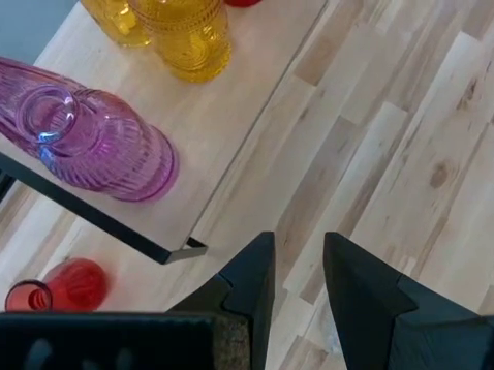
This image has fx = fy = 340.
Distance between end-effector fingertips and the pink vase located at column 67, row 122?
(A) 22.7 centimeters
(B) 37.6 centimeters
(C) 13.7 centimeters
(C)
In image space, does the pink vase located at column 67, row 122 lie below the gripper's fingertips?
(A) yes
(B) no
(B)
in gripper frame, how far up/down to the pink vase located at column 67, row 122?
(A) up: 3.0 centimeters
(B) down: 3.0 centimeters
(A)
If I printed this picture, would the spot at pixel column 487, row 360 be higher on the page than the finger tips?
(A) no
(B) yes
(A)
